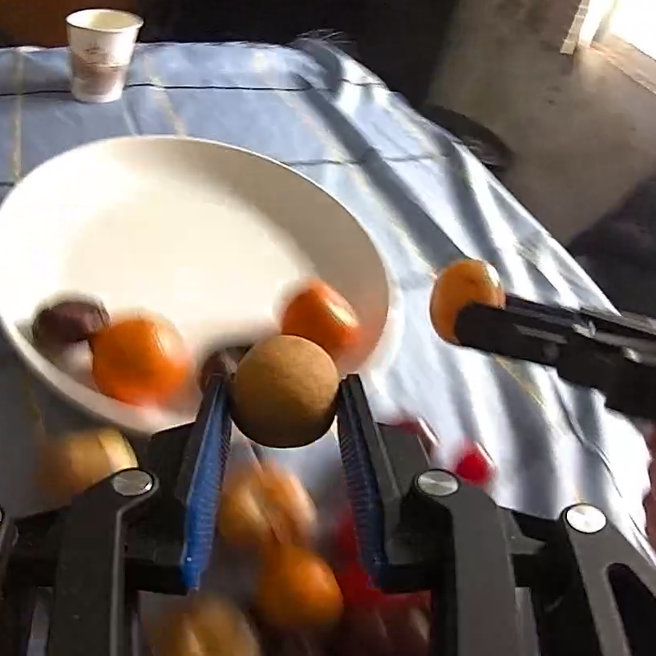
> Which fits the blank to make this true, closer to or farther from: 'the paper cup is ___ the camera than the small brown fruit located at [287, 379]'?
Farther from.
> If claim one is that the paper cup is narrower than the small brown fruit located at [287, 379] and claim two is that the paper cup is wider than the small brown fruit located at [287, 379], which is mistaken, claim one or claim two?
Claim one.
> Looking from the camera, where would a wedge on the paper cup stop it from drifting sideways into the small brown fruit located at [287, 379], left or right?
Right.
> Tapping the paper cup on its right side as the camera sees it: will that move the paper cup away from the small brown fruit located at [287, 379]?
Yes.
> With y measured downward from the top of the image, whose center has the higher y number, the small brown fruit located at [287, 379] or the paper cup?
The small brown fruit.
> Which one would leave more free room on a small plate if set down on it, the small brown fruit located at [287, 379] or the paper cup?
The small brown fruit.
